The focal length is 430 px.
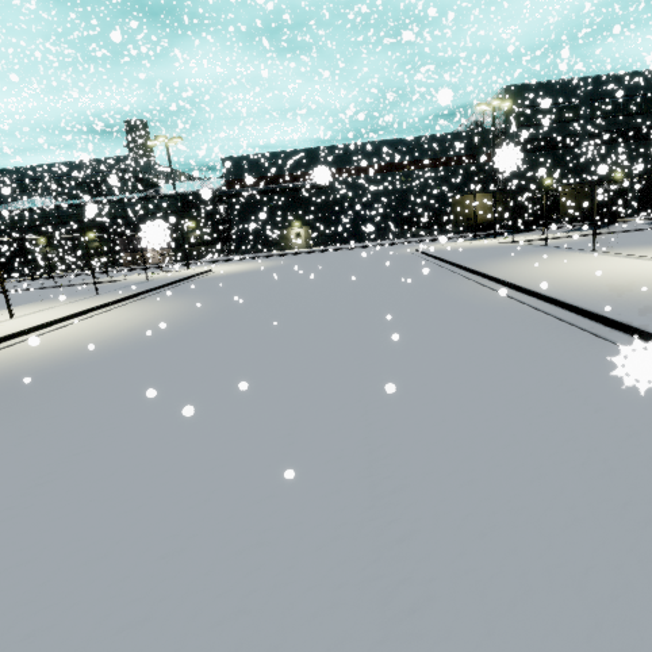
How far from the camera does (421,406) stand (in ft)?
18.9

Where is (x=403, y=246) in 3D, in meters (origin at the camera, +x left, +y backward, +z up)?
(-7.28, -39.78, 7.32)

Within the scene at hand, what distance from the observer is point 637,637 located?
2407 millimetres

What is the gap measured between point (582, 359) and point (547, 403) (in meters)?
1.96

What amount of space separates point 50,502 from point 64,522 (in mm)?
534

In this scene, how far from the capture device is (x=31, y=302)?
933 inches

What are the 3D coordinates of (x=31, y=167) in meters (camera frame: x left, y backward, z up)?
(52.61, -79.83, 28.56)

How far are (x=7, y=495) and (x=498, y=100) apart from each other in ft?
114

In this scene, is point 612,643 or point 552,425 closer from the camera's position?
point 612,643

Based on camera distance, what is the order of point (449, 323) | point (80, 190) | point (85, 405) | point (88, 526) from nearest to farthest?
point (88, 526), point (85, 405), point (449, 323), point (80, 190)

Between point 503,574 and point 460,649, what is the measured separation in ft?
2.19

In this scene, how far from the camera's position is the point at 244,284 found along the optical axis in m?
22.5

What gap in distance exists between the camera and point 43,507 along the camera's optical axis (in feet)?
14.6

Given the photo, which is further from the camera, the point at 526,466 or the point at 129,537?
the point at 526,466

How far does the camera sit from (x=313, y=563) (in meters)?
3.28

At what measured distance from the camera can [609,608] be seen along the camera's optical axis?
8.57 ft

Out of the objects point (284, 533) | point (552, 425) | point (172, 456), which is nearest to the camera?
point (284, 533)

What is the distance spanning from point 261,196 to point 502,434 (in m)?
48.9

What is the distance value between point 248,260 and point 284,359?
36.4 meters

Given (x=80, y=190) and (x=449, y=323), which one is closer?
(x=449, y=323)

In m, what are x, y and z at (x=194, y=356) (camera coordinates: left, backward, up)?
(2.87, -9.63, -0.67)

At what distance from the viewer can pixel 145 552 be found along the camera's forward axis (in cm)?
360

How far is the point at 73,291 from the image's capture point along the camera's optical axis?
27571 mm
